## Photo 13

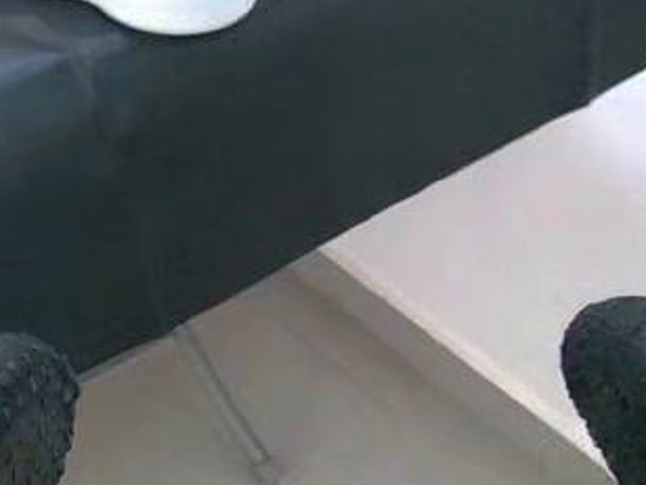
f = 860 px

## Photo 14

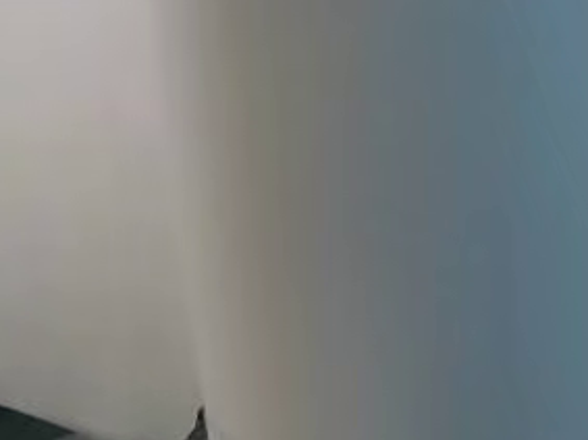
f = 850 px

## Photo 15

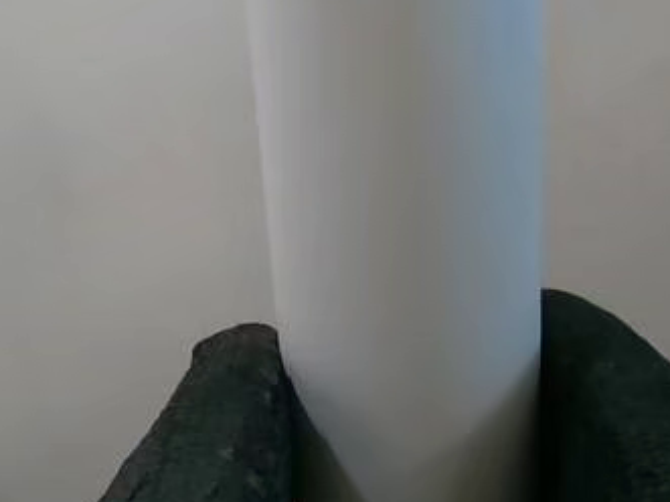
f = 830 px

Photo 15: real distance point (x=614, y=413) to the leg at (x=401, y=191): 2.7 centimeters
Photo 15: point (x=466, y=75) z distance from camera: 7.0 centimeters
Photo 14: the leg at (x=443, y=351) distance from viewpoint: 5.8 centimeters
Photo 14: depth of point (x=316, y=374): 6.0 centimeters
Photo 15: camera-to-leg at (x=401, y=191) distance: 7.2 centimeters
